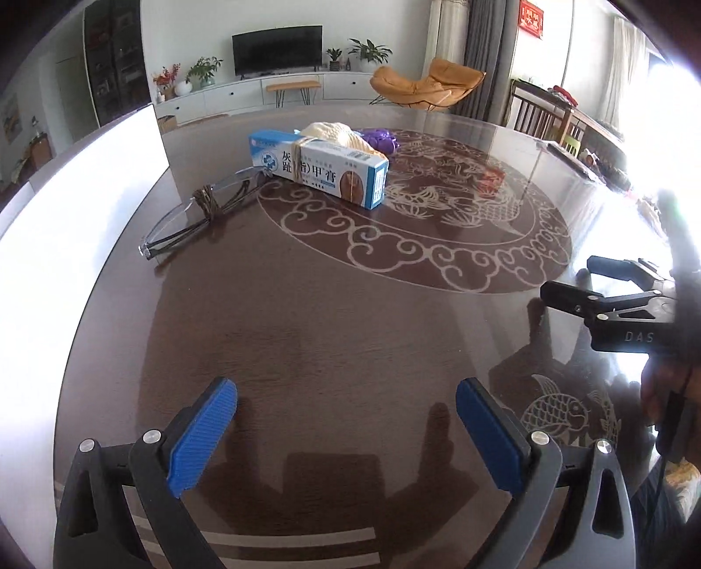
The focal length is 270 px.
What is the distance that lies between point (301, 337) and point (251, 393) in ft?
0.135

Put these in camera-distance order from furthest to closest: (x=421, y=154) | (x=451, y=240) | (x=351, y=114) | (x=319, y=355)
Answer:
(x=351, y=114) > (x=421, y=154) > (x=451, y=240) > (x=319, y=355)

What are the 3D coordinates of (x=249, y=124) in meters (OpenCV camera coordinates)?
(-0.164, -0.316, 0.378)

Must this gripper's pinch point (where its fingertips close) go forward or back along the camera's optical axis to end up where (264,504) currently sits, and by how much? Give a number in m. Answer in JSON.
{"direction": "back", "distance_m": 0.037}

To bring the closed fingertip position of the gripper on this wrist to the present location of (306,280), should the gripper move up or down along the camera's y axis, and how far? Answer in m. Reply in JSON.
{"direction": "up", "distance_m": 0.050}

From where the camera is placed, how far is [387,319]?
15.4 cm

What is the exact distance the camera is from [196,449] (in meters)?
0.071

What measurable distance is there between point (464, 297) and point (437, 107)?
205.7 cm

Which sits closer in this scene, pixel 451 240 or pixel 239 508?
pixel 239 508

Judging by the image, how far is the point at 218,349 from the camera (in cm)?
14.0

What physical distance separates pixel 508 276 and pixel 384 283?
9.7 centimetres

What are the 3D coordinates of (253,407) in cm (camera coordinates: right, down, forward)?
(-4.4, 5.1, 12.2)

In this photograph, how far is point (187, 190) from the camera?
0.246m

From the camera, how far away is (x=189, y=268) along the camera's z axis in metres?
0.176

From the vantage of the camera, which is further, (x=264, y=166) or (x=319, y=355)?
(x=264, y=166)

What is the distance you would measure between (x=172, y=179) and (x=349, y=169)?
0.794 feet

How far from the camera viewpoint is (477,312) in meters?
0.156

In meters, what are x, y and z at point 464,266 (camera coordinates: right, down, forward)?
(0.086, -0.027, 0.176)

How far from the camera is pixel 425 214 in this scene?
0.687 ft

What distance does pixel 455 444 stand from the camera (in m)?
0.111

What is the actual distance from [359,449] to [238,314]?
0.335 feet

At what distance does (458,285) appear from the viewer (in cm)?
16.7

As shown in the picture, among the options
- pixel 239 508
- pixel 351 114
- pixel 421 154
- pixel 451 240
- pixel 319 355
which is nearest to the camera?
pixel 239 508

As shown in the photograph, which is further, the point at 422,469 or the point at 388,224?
the point at 388,224

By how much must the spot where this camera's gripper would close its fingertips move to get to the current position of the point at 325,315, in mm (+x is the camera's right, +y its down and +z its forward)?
(-9, -28, 25)

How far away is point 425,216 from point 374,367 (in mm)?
139

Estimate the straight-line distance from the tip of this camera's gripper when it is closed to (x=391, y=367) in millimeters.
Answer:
26
